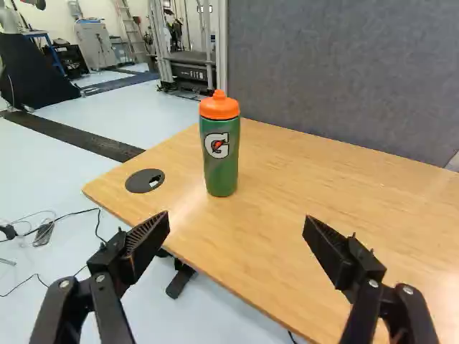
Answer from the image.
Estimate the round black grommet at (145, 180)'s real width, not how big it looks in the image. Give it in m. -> Roughly 0.094 m
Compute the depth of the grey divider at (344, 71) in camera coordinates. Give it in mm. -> Roughly 525 mm
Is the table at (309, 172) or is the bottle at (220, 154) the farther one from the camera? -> The table
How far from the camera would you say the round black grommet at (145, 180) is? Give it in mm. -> Roughly 433 mm
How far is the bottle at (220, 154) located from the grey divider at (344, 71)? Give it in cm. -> Roughly 51.3 cm
